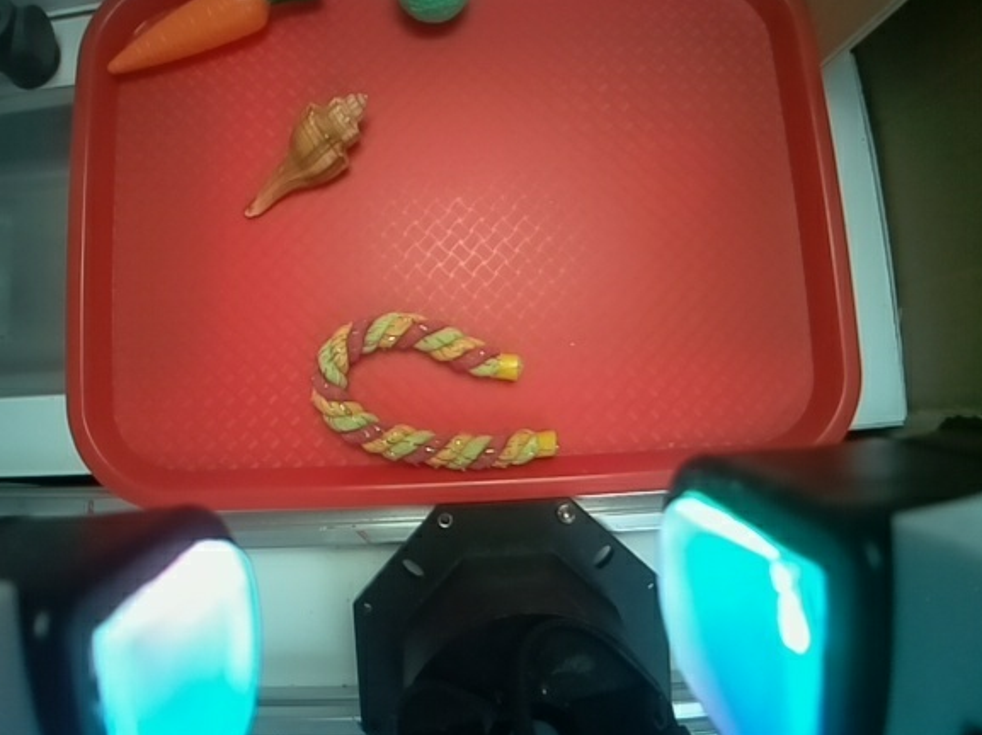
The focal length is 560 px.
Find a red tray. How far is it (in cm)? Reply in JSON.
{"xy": [661, 181], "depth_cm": 29.3}
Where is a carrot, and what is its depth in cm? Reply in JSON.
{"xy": [201, 22], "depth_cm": 27.9}
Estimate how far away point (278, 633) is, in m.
0.267
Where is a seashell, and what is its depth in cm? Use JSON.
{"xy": [308, 152], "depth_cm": 26.7}
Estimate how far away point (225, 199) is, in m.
0.285
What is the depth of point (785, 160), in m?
0.296
